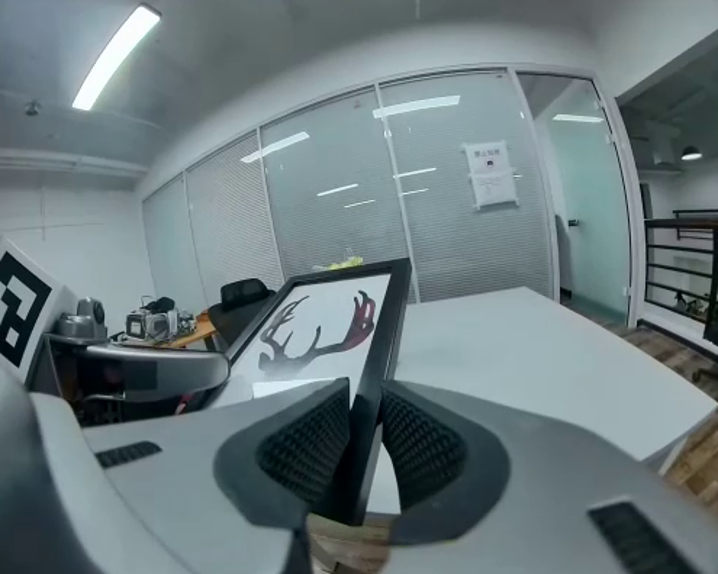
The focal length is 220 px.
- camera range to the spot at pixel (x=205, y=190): 190.8 cm.
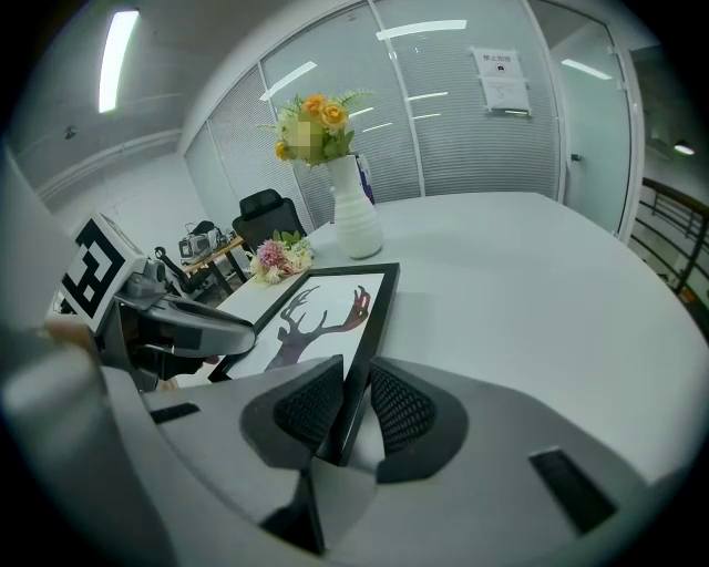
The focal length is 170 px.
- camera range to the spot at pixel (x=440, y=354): 14.4 cm.
